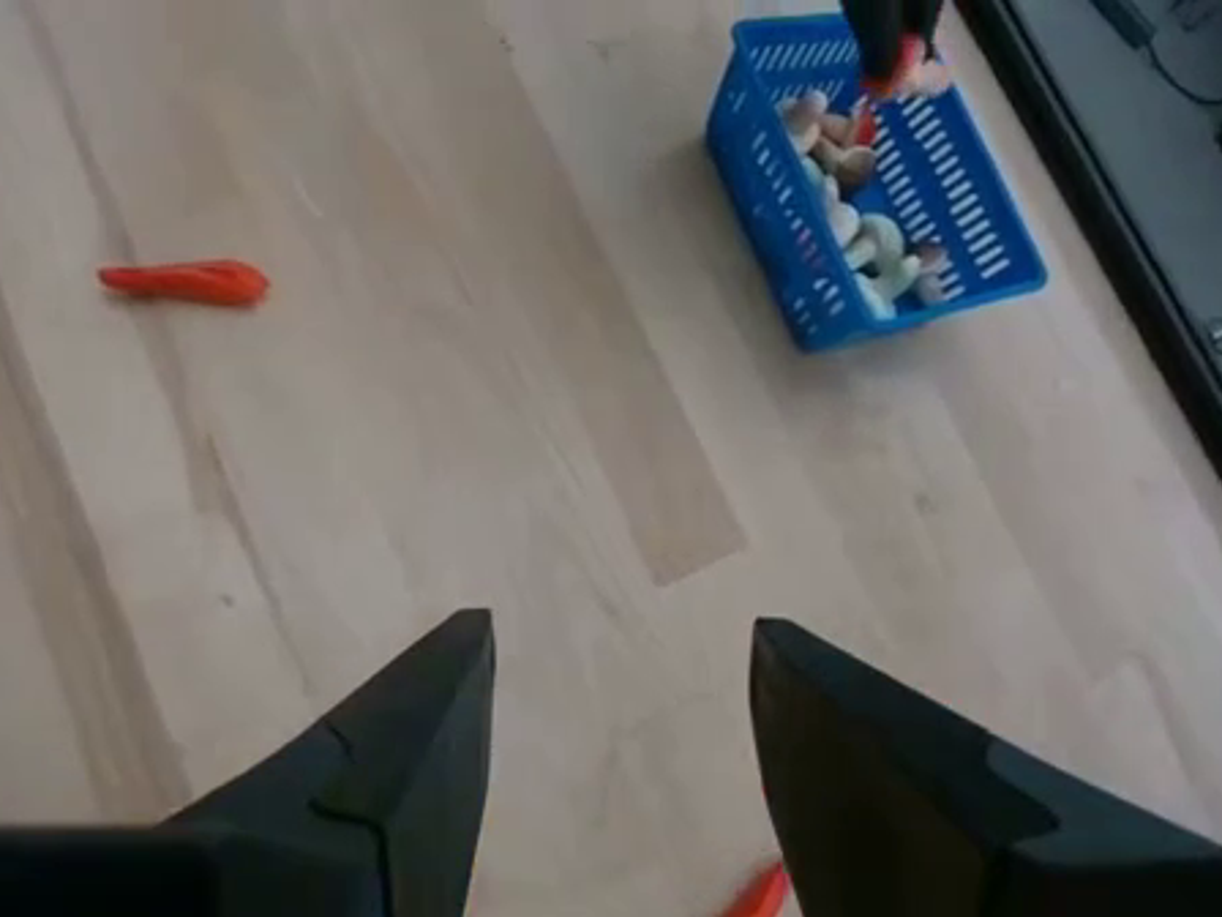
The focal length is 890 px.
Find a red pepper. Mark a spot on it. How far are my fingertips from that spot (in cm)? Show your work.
Where the fingertips would meet: at (634, 645), depth ≈ 10.9 cm
Red pepper: at (219, 282), depth ≈ 32.8 cm
Forward = object depth − fingertip depth = 32.8 − 10.9 = 21.9 cm
Right of the fingertips ≈ -13.3 cm
Down from the fingertips ≈ -9.7 cm
Total distance = √(forward² + right² + down²) = √(21.9² + (-13.3)² + (-9.7)²) = 27.4 cm
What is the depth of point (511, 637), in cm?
33.5
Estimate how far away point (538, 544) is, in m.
0.348
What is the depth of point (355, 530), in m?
0.327
